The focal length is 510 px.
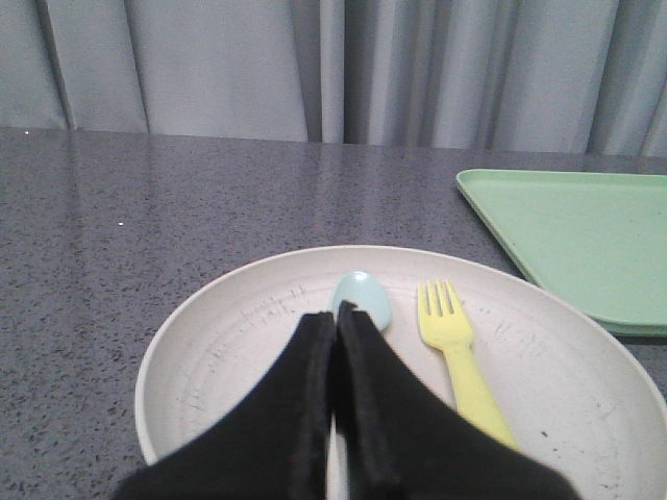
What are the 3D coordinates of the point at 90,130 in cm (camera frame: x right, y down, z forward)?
(-29.6, -11.7, 62.5)

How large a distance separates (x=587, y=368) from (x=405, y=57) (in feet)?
1.532

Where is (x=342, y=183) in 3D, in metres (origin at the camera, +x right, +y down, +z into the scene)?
(0.008, -0.042, 0.492)

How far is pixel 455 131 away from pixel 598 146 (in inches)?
7.43

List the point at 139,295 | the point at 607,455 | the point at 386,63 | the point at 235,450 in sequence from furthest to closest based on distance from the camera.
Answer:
the point at 386,63 → the point at 139,295 → the point at 607,455 → the point at 235,450

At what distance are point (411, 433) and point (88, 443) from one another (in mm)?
171

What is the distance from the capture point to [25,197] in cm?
42.0

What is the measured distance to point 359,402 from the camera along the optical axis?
0.081m

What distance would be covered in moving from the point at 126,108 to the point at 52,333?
42.3cm

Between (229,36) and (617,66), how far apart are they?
0.464 metres

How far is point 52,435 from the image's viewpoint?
0.197 metres

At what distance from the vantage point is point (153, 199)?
0.431 metres

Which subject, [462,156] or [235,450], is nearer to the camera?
[235,450]

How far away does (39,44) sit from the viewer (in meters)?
0.583

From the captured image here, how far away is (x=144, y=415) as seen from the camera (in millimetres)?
170

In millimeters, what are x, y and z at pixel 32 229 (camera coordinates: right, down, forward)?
(-213, 2, 364)

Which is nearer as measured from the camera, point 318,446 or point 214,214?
point 318,446

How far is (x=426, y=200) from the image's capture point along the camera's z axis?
18.11 inches

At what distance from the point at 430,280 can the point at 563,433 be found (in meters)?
0.108

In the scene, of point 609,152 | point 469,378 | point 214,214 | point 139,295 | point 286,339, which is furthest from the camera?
point 609,152

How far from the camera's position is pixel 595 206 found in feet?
1.488

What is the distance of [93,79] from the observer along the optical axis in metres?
0.597

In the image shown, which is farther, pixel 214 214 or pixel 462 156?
pixel 462 156
